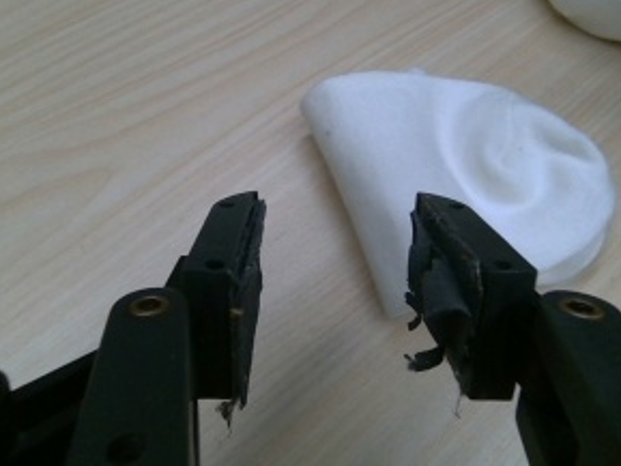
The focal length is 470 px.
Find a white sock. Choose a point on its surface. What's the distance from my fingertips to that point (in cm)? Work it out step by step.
Where the fingertips would meet: at (338, 239), depth ≈ 11.4 cm
White sock: at (417, 132), depth ≈ 15.4 cm
Forward = object depth − fingertip depth = 15.4 − 11.4 = 4.0 cm
Right of the fingertips ≈ 3.0 cm
Down from the fingertips ≈ -3.3 cm
Distance = √(forward² + right² + down²) = √(4.0² + 3.0² + (-3.3)²) = 6.0 cm
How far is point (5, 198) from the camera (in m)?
0.159
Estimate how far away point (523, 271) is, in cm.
7.1
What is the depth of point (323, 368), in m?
0.134
